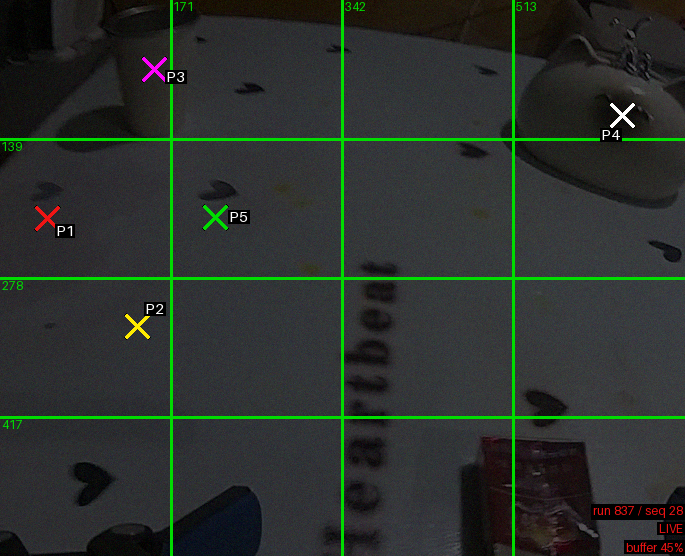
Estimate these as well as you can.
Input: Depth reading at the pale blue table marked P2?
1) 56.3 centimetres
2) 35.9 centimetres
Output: 2
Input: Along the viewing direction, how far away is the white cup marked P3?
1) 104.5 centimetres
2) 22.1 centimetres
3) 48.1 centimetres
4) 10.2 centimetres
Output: 3
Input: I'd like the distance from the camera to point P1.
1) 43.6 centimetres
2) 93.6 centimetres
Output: 1
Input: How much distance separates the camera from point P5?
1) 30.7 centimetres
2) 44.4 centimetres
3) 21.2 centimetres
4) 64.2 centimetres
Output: 2
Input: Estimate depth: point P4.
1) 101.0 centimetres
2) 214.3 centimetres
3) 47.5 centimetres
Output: 3
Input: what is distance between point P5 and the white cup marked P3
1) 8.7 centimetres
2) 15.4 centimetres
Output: 2
